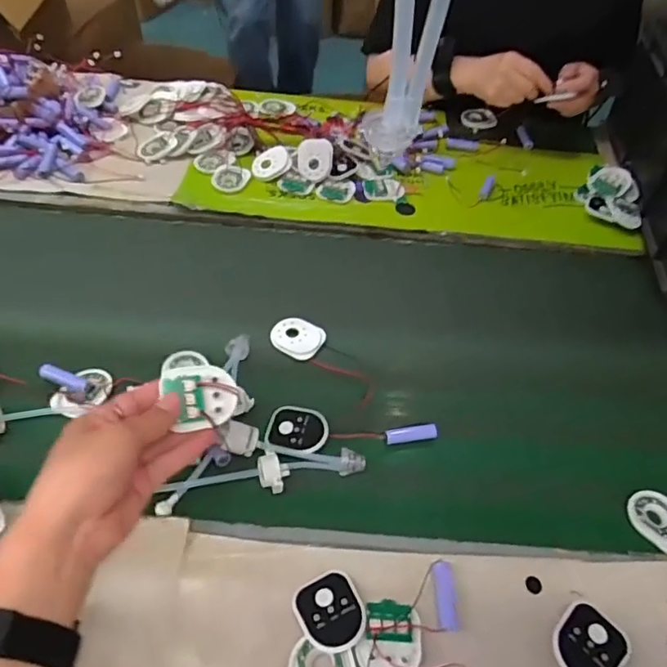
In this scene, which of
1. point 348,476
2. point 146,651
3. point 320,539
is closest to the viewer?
point 146,651

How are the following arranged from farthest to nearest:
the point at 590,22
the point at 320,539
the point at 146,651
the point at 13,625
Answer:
the point at 590,22
the point at 320,539
the point at 146,651
the point at 13,625

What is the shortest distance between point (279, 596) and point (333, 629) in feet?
0.175

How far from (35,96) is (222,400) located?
685 mm

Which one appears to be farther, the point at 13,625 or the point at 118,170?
the point at 118,170

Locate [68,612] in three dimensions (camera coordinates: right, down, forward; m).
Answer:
(-0.152, 0.160, 0.320)

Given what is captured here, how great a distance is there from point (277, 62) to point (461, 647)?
83.88 inches

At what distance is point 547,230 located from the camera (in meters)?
0.793

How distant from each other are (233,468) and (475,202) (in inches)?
20.71

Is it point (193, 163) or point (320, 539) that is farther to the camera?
point (193, 163)

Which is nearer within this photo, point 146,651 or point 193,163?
point 146,651

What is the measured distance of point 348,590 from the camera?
43.8 cm

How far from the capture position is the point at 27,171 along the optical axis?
0.786 meters

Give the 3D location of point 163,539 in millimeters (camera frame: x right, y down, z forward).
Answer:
(-140, 171, 461)

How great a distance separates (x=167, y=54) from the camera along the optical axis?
80.89 inches

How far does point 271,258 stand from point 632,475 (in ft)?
2.289

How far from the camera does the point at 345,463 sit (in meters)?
0.516

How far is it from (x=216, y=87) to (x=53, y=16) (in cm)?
139.6

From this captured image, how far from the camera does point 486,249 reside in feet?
2.525

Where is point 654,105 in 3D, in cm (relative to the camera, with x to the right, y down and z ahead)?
(48.4, -34.3, 84.1)

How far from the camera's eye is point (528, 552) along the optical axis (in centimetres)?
47.7

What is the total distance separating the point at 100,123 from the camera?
85.9cm

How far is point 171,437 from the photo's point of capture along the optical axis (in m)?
0.425
